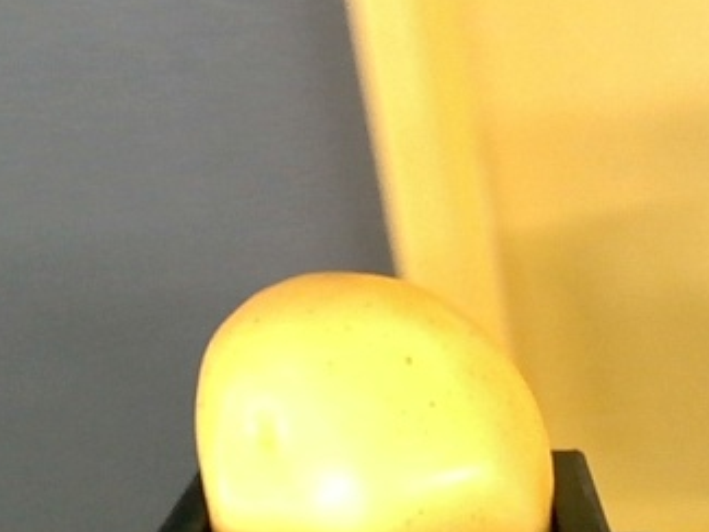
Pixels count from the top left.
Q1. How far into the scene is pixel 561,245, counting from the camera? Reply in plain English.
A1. Looking through the camera, pixel 561,245 is about 248 mm away.

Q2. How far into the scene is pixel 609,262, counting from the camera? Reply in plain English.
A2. Looking through the camera, pixel 609,262 is about 248 mm away.

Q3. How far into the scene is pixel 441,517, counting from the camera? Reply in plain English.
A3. Looking through the camera, pixel 441,517 is about 124 mm away.

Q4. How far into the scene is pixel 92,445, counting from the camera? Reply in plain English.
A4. Looking through the camera, pixel 92,445 is about 292 mm away.

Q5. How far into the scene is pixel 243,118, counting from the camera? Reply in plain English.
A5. Looking through the camera, pixel 243,118 is about 254 mm away.

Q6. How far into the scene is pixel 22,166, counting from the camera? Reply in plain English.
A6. Looking through the camera, pixel 22,166 is about 267 mm away.

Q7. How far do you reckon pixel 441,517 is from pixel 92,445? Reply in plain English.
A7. The 3D distance between pixel 441,517 and pixel 92,445 comes to 196 mm.

